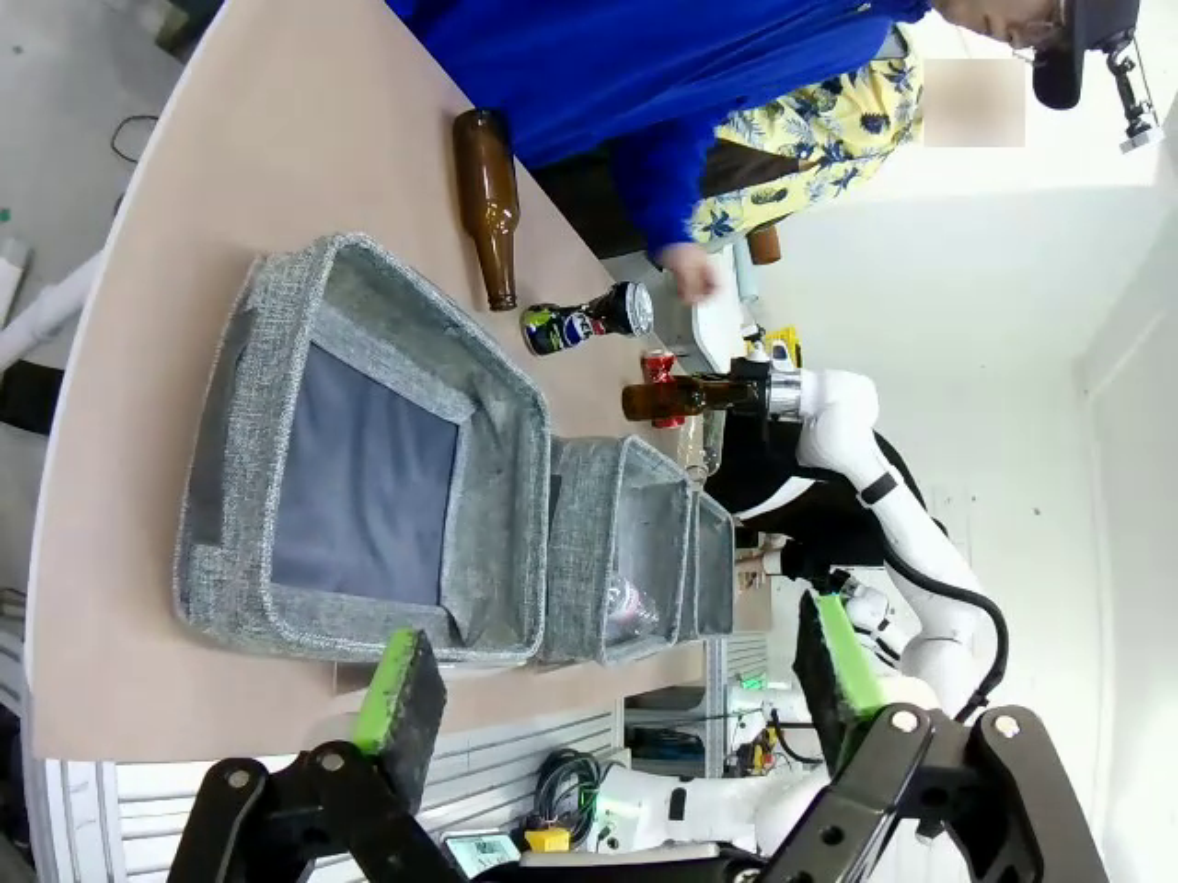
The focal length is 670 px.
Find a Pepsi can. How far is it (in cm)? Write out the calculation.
Position in the image: (586, 324)
Edge pixels: (521, 331), (653, 304)
Size in pixels = √((653 - 521)² + (331 - 304)²) = 135 px
True size ≈ 13.9 cm
Distance from the camera = focal length × true size / size in pixels = 670 × 13.9 / 135 = 69.0 cm
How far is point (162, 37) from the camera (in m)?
1.005
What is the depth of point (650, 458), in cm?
70.1
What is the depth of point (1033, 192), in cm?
178.4
